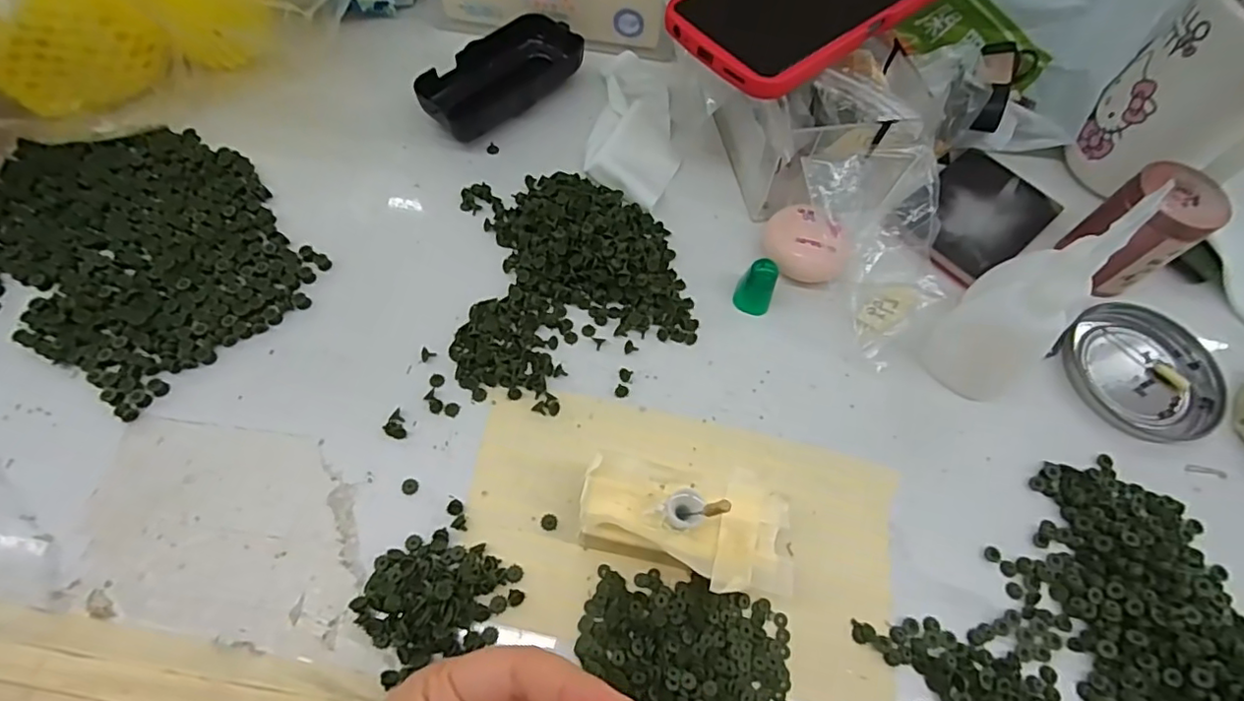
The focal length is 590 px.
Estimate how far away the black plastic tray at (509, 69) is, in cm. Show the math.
Endpoints: (432, 118), (570, 28)
Actual span: about 10.6 cm
Span in pixels = sqrt((570 - 432)^2 + (118 - 28)^2) = 165 px
Distance from the camera = focal length * actual span / span in pixels = 590 * 10.6 / 165 = 37.9 cm
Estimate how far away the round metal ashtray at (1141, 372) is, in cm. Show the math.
Endpoints: (1083, 310), (1207, 435)
Actual span: about 9.6 cm
Span in pixels = sqrt((1207 - 1083)^2 + (435 - 310)^2) = 176 px
Distance from the camera = focal length * actual span / span in pixels = 590 * 9.6 / 176 = 32.2 cm
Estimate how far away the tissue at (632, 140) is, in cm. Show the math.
Endpoints: (655, 67), (625, 197)
Actual span: about 8.5 cm
Span in pixels = sqrt((655 - 625)^2 + (197 - 67)^2) = 133 px
Distance from the camera = focal length * actual span / span in pixels = 590 * 8.5 / 133 = 37.7 cm
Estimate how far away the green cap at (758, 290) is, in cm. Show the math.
Endpoints: (765, 257), (746, 313)
Actual span: about 3.2 cm
Span in pixels = sqrt((765 - 746)^2 + (313 - 257)^2) = 59 px
Distance from the camera = focal length * actual span / span in pixels = 590 * 3.2 / 59 = 32.0 cm
